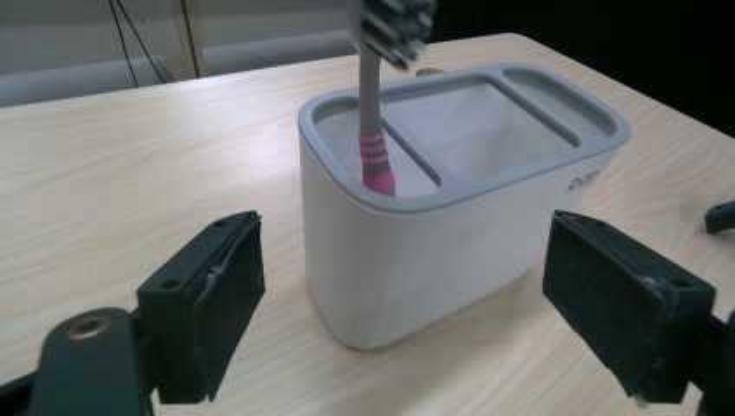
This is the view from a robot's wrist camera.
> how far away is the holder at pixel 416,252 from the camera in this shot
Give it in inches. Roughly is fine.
About 5 in.
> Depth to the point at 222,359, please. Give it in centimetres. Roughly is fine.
About 8 cm.
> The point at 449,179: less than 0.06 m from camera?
No.
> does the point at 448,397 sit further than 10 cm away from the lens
Yes.
